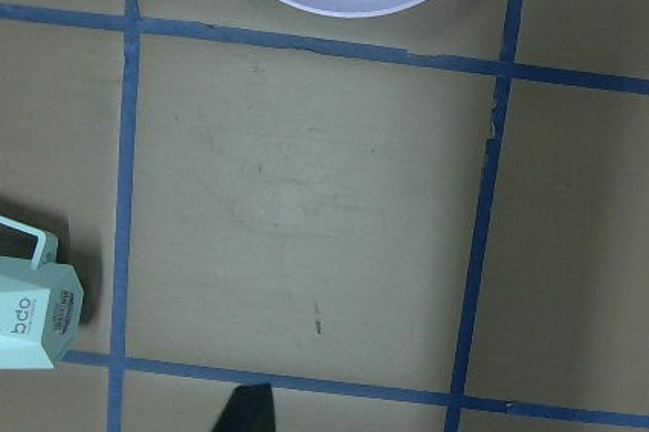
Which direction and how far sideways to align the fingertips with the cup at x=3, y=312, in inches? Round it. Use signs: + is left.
11
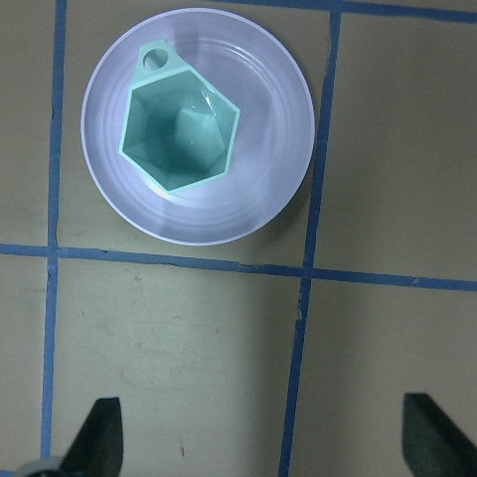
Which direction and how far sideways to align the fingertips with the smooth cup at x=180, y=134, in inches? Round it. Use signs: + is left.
2
